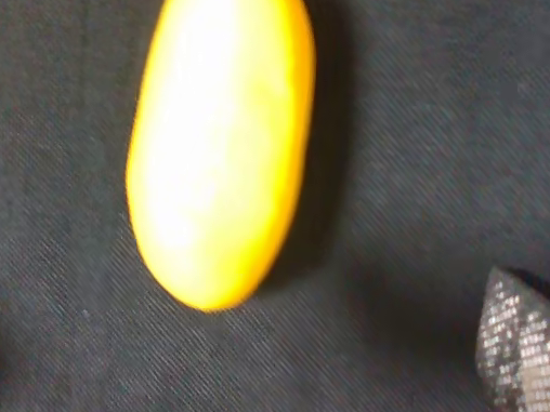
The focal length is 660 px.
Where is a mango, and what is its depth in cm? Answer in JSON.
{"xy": [221, 131], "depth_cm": 19.7}
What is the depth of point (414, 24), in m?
0.240
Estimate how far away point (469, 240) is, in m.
0.248
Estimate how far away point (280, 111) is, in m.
0.198
